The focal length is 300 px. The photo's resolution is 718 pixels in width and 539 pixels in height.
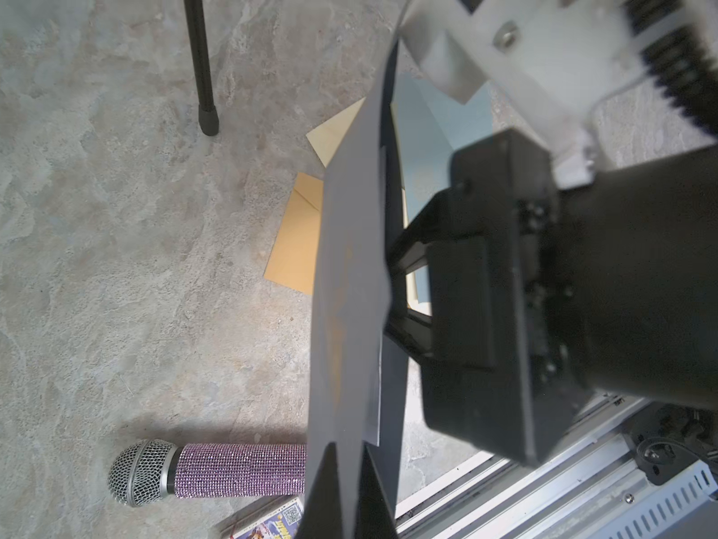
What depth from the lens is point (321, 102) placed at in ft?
1.039

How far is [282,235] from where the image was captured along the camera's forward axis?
11.90 inches

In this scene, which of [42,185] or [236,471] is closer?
[236,471]

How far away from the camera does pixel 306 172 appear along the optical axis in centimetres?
31.0

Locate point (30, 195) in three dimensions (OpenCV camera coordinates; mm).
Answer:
(-307, -65, 274)

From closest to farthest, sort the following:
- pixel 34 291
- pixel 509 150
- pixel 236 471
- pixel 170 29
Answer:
pixel 509 150 → pixel 236 471 → pixel 34 291 → pixel 170 29

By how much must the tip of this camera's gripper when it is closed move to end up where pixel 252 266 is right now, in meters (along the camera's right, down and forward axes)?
(-0.103, -0.057, 0.204)

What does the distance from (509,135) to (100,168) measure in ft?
1.180

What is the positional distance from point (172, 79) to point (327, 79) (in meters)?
0.153

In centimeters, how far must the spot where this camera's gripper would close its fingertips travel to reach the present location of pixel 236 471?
21.5

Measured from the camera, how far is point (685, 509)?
0.333 meters

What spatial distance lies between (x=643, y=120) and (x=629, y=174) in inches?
16.75

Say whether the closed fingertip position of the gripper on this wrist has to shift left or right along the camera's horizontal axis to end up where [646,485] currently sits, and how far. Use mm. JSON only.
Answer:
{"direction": "right", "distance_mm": 318}

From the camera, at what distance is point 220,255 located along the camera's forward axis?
294 millimetres

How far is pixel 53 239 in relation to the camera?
0.274 m

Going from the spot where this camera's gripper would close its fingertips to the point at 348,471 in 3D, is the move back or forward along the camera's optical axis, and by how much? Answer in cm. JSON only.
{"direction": "back", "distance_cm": 1.8}

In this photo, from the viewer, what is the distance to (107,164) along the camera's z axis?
28.5cm

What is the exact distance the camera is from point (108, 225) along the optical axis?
282mm

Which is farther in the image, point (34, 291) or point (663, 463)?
point (663, 463)

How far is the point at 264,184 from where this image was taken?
0.997 feet

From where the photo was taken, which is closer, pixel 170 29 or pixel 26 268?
pixel 26 268

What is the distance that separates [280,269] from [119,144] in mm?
189

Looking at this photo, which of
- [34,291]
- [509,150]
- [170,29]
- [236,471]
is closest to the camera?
[509,150]

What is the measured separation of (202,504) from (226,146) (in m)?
0.325

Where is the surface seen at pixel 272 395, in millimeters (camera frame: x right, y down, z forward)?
(-87, 117, 291)

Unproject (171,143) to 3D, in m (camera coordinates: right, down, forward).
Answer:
(-0.184, -0.115, 0.294)

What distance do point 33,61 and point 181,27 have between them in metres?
0.137
